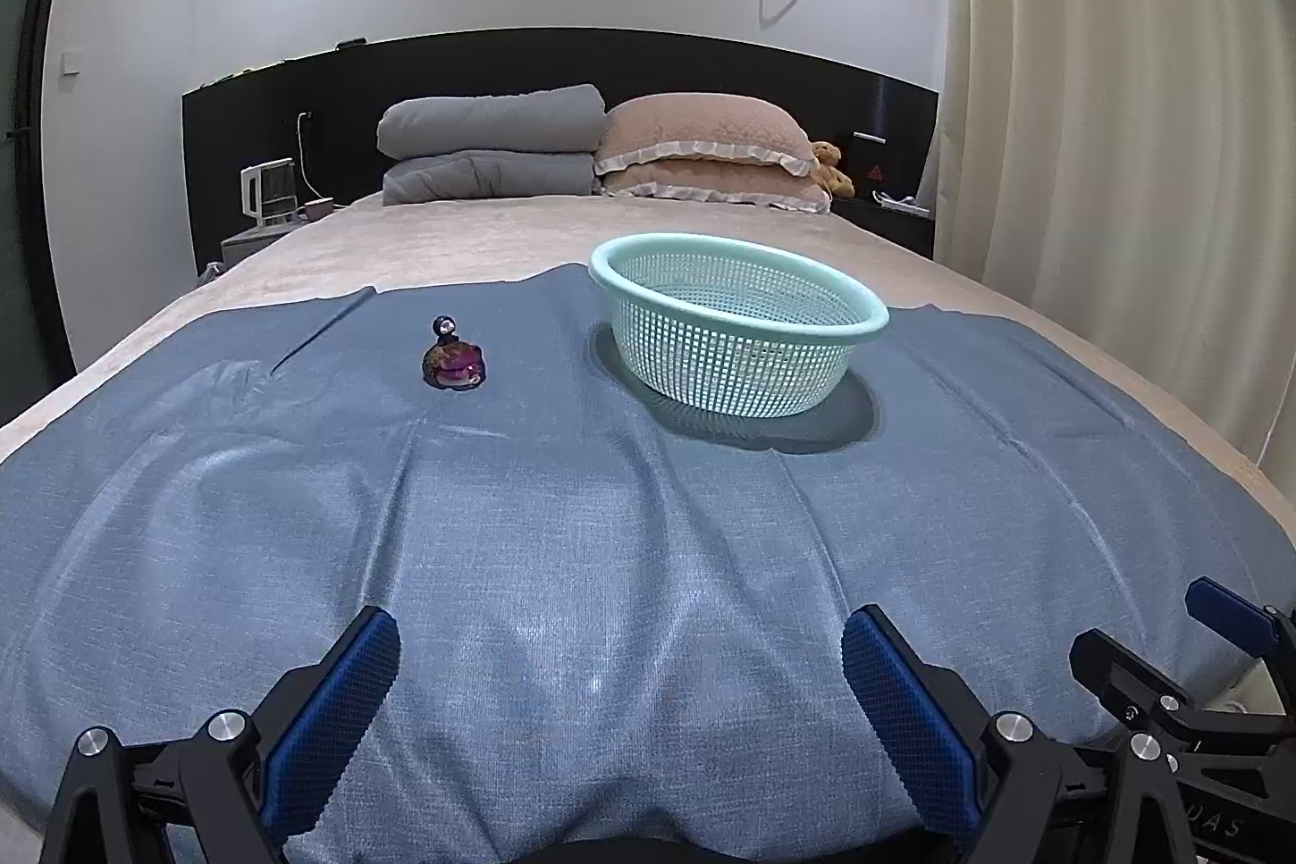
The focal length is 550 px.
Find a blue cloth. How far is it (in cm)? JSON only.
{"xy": [621, 585], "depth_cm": 21.9}
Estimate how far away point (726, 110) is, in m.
1.371
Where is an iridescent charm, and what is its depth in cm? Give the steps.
Location: (452, 364)
Edges: (427, 351), (481, 356)
Apparent span = sqrt((481 - 427)^2 + (356 - 351)^2) = 54 px
True span: about 3.8 cm
Depth = focal length * true span / apparent span = 550 * 3.8 / 54 = 38.7 cm
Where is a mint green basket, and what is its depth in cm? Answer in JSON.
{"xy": [731, 327], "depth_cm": 27.6}
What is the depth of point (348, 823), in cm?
14.2
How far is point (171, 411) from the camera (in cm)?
31.6
